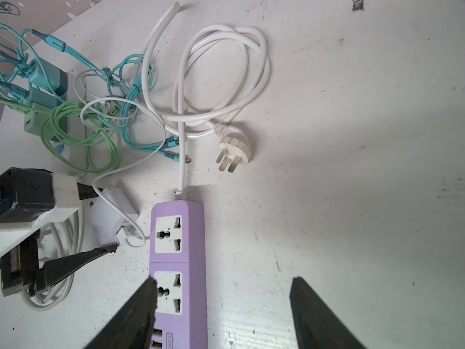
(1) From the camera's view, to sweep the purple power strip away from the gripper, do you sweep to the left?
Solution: yes
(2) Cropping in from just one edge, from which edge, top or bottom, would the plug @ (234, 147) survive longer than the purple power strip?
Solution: bottom
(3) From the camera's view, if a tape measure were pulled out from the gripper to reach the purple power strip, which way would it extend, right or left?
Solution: left
